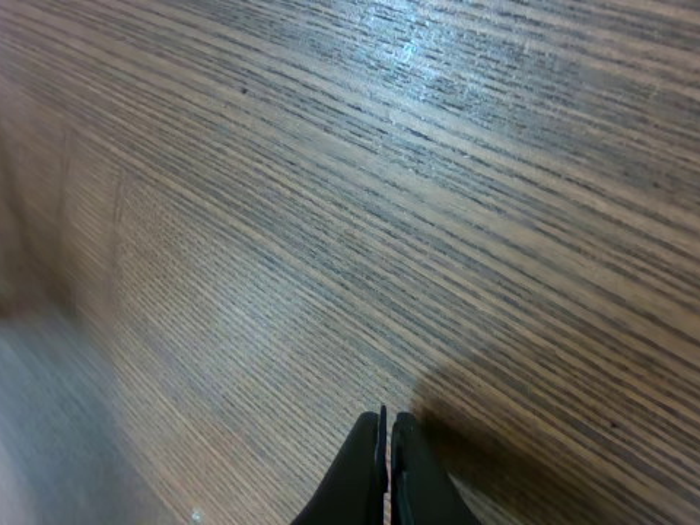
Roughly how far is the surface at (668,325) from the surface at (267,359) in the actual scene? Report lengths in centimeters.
9 cm
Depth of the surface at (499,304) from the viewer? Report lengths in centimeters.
8 cm
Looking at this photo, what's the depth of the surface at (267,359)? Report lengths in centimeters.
12 cm
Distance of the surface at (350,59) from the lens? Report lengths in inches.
4 in
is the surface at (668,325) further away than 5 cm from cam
yes
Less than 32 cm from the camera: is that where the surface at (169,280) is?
yes
